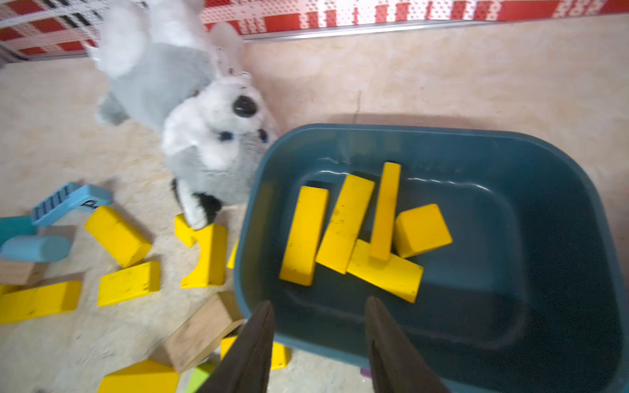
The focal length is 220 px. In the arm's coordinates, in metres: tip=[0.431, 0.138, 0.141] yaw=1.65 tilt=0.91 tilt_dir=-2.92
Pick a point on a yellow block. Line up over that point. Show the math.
Yellow block: pixel (352, 202)
Where the gripper would land: (339, 311)
Gap right in the image ≈ 0.017 m
Gap up in the image ≈ 0.091 m
Image right, in the arm's axes = (cos(yaw), sin(yaw)) = (cos(1.65), sin(1.65)) = (-0.079, 0.997)
Image up, in the arm's axes = (-sin(yaw), cos(yaw)) = (-0.997, -0.079)
Move = gap right × image right + gap up × image up = 0.017 × (-0.079, 0.997) + 0.091 × (-0.997, -0.079) = (-0.092, 0.010) m
Goal = tip + move = (0.431, 0.138) + (-0.092, 0.010) = (0.339, 0.148) m
Distance to move = √((-0.092)² + 0.010²) = 0.093 m
Already lined up (within 0.02 m)? 0.093 ≥ 0.02, so no
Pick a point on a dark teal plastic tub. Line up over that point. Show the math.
Dark teal plastic tub: pixel (514, 321)
Where the gripper would land: (339, 311)
Gap right in the image ≈ 0.140 m
Gap up in the image ≈ -0.005 m
Image right, in the arm's axes = (cos(yaw), sin(yaw)) = (cos(1.65), sin(1.65)) = (-0.079, 0.997)
Image up, in the arm's axes = (-sin(yaw), cos(yaw)) = (-0.997, -0.079)
Move = gap right × image right + gap up × image up = 0.140 × (-0.079, 0.997) + (-0.005) × (-0.997, -0.079) = (-0.006, 0.140) m
Goal = tip + move = (0.431, 0.138) + (-0.006, 0.140) = (0.425, 0.278) m
Distance to move = √((-0.006)² + 0.140²) = 0.140 m
Already lined up (within 0.02 m)? 0.140 ≥ 0.02, so no
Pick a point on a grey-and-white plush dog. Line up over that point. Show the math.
Grey-and-white plush dog: pixel (182, 87)
Where the gripper would land: (339, 311)
Gap right in the image ≈ -0.135 m
Gap up in the image ≈ 0.176 m
Image right, in the arm's axes = (cos(yaw), sin(yaw)) = (cos(1.65), sin(1.65)) = (-0.079, 0.997)
Image up, in the arm's axes = (-sin(yaw), cos(yaw)) = (-0.997, -0.079)
Move = gap right × image right + gap up × image up = -0.135 × (-0.079, 0.997) + 0.176 × (-0.997, -0.079) = (-0.165, -0.148) m
Goal = tip + move = (0.431, 0.138) + (-0.165, -0.148) = (0.266, -0.010) m
Distance to move = √((-0.165)² + (-0.148)²) = 0.222 m
Already lined up (within 0.02 m)? 0.222 ≥ 0.02, so no
